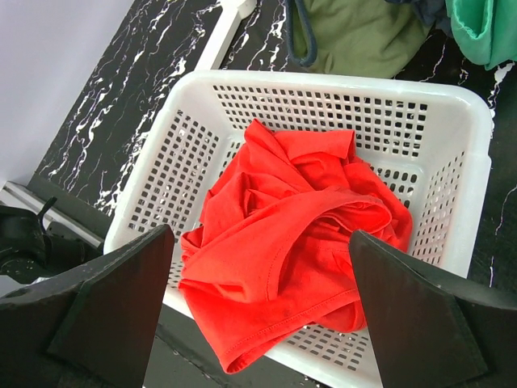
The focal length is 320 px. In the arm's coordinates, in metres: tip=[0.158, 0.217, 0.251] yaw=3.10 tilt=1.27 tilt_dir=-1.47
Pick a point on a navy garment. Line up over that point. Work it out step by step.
Navy garment: at (431, 11)
Spot straight below the gripper: (329, 276)
Gap right in the picture ≈ 0.139 m
Gap up in the picture ≈ 0.303 m
Picture right, in the arm's axes = (cos(yaw), sin(yaw)) = (cos(3.10), sin(3.10)) = (-0.999, 0.042)
Picture up, in the arm's axes = (-sin(yaw), cos(yaw)) = (-0.042, -0.999)
Move = gap right × picture right + gap up × picture up = 0.139 × (-0.999, 0.042) + 0.303 × (-0.042, -0.999) = (-0.152, -0.297) m
New position = tip + move = (0.158, 0.217) + (-0.152, -0.297) = (0.006, -0.080) m
Distance to move = √((-0.152)² + (-0.297)²) = 0.334 m
Lined up before the move (within 0.02 m)? 0.334 ≥ 0.02, so no
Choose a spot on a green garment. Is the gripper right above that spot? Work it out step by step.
Green garment: at (483, 24)
Spot straight below the gripper: (329, 276)
Gap right in the picture ≈ 0.146 m
Gap up in the picture ≈ 0.175 m
Picture right, in the arm's axes = (cos(yaw), sin(yaw)) = (cos(3.10), sin(3.10)) = (-0.999, 0.042)
Picture up, in the arm's axes = (-sin(yaw), cos(yaw)) = (-0.042, -0.999)
Move = gap right × picture right + gap up × picture up = 0.146 × (-0.999, 0.042) + 0.175 × (-0.042, -0.999) = (-0.153, -0.169) m
New position = tip + move = (0.158, 0.217) + (-0.153, -0.169) = (0.005, 0.048) m
Distance to move = √((-0.153)² + (-0.169)²) = 0.228 m
Lined up (within 0.02 m)? 0.228 ≥ 0.02, so no
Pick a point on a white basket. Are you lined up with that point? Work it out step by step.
White basket: at (422, 133)
Spot straight below the gripper: (329, 276)
Gap right in the picture ≈ 0.099 m
Gap up in the picture ≈ 0.138 m
Picture right, in the arm's axes = (cos(yaw), sin(yaw)) = (cos(3.10), sin(3.10)) = (-0.999, 0.042)
Picture up, in the arm's axes = (-sin(yaw), cos(yaw)) = (-0.042, -0.999)
Move = gap right × picture right + gap up × picture up = 0.099 × (-0.999, 0.042) + 0.138 × (-0.042, -0.999) = (-0.105, -0.134) m
New position = tip + move = (0.158, 0.217) + (-0.105, -0.134) = (0.053, 0.083) m
Distance to move = √((-0.105)² + (-0.134)²) = 0.170 m
Lined up (within 0.02 m)? 0.170 ≥ 0.02, so no
